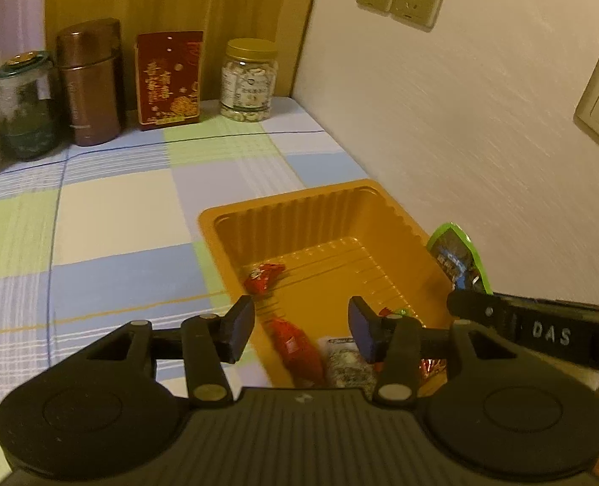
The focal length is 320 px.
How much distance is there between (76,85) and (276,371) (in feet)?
1.543

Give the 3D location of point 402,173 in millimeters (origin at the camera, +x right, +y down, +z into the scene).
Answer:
(148, -100, 432)

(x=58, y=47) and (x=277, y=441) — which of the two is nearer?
(x=277, y=441)

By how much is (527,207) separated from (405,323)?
0.918ft

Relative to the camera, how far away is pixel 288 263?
1.108 feet

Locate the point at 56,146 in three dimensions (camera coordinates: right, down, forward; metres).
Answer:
(-0.409, -0.155, 0.397)

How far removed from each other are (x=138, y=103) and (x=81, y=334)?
0.364 m

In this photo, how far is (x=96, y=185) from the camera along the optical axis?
363 millimetres

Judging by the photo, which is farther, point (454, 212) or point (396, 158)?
point (396, 158)

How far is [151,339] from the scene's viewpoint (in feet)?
0.281

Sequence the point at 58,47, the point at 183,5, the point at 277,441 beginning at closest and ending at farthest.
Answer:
1. the point at 277,441
2. the point at 58,47
3. the point at 183,5

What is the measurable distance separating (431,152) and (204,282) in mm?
318

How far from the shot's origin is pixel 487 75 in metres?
0.270

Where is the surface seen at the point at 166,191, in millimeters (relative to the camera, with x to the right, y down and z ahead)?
(-173, -65, 381)

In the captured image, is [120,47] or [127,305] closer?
[127,305]

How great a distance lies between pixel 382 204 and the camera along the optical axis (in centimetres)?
35.0

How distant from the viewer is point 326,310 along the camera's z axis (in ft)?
1.012

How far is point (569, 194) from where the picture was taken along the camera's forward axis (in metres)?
0.224

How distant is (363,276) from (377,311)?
0.046 m

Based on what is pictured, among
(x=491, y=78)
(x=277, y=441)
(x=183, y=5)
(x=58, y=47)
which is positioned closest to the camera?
(x=277, y=441)

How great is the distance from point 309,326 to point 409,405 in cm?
23.9

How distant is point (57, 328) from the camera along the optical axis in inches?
9.00

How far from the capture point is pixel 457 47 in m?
0.290
